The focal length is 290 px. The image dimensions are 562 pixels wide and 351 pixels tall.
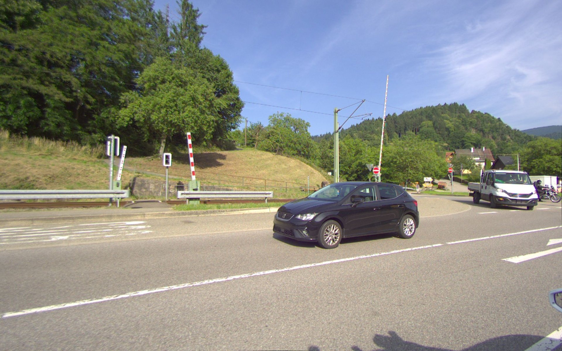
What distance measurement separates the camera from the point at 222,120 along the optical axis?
141 feet

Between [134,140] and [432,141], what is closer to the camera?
[134,140]

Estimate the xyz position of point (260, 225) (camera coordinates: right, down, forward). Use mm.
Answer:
(-675, 1406, 8717)

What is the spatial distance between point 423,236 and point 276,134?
4487 centimetres

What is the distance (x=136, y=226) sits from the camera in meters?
8.18

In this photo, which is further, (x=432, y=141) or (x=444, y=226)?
(x=432, y=141)

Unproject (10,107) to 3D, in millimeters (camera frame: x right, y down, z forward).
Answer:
(-20613, -5115, 21749)

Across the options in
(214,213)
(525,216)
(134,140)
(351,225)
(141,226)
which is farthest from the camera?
(134,140)

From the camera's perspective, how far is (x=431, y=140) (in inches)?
2560

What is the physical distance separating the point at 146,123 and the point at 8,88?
9.22 meters

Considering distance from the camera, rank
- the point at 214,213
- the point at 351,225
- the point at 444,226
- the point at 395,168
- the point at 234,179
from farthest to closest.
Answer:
the point at 395,168 > the point at 234,179 > the point at 214,213 > the point at 444,226 > the point at 351,225

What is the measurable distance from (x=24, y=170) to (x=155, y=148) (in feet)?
35.6

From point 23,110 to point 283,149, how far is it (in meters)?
38.2

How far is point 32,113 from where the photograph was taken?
2210cm

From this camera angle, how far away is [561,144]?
64556 mm

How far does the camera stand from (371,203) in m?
6.97

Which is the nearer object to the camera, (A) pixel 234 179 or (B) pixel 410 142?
(A) pixel 234 179

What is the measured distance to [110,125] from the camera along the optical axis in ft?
93.4

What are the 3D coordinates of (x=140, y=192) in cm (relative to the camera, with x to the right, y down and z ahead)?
(-988, 97, 1990)

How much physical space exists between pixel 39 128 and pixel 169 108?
13.1 metres

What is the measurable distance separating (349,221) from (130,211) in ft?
25.4

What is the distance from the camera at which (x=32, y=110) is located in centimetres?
2216

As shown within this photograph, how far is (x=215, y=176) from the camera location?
26.4 meters
